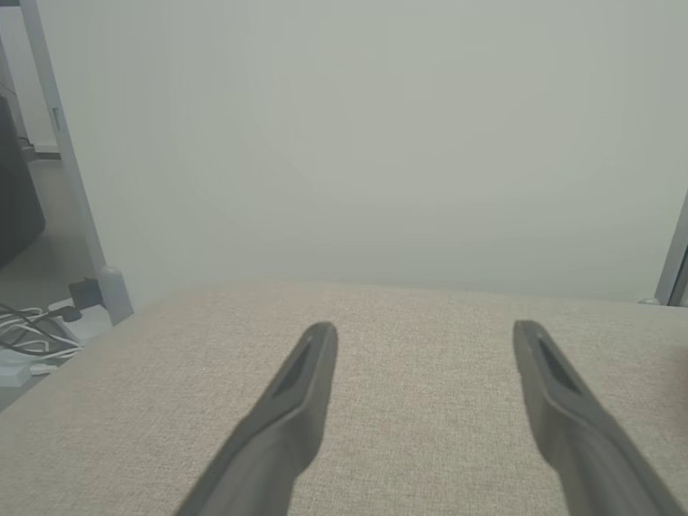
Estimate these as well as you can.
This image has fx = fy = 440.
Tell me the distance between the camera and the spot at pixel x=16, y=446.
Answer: 29.8 cm
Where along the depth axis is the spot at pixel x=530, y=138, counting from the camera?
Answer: 63.1 cm
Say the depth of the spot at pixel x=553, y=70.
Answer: 59.2 cm
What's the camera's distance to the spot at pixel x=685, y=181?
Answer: 59.5 cm
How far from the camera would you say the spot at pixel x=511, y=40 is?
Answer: 59.4 cm
